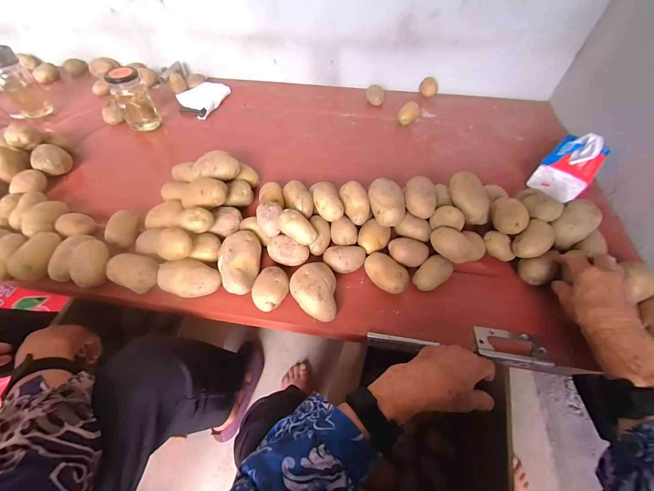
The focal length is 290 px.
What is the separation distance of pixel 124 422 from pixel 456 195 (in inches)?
22.44

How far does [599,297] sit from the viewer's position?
1.154 feet

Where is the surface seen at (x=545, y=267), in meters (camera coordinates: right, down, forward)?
(0.335, 0.034, 0.438)

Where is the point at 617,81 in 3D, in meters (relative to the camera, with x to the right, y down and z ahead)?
(0.604, -0.340, 0.593)

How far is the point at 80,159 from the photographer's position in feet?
2.245

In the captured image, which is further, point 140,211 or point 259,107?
point 259,107

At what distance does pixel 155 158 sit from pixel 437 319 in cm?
77.0

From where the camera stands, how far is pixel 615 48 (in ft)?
2.012

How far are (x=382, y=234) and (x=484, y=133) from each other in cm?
49.6

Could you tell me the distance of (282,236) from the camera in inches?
18.94

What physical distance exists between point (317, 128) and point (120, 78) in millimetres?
460

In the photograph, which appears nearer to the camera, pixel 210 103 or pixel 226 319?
pixel 226 319

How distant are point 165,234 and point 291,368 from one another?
0.515 m

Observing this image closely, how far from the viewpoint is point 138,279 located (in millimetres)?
432

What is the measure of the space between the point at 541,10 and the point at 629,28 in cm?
17.9

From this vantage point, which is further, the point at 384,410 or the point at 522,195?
the point at 522,195

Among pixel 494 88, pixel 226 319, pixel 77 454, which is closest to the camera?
pixel 77 454

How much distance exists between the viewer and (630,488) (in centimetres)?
26.1

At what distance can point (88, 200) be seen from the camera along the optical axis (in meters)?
0.596

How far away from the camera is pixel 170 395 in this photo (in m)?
0.366

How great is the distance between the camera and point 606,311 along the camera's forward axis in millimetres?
339

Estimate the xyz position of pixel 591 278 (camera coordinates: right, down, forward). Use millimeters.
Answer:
(337, 42, 364)

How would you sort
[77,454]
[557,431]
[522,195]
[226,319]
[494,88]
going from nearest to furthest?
1. [77,454]
2. [226,319]
3. [522,195]
4. [557,431]
5. [494,88]
